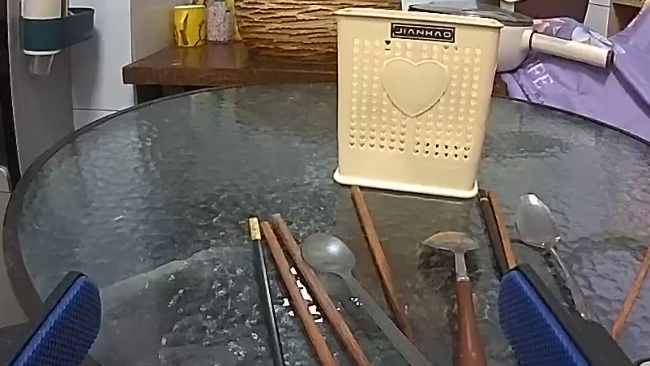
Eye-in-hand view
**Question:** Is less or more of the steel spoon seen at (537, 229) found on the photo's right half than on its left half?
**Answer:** more

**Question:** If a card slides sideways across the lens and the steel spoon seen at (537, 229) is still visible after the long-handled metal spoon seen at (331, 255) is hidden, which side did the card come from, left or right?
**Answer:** left

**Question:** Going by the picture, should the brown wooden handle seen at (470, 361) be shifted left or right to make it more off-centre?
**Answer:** right

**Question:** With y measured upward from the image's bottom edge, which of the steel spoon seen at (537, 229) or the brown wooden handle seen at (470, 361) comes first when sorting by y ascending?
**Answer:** the brown wooden handle

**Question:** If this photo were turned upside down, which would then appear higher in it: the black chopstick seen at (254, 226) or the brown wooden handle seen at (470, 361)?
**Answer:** the brown wooden handle

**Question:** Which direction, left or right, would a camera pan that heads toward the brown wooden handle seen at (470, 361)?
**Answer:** right

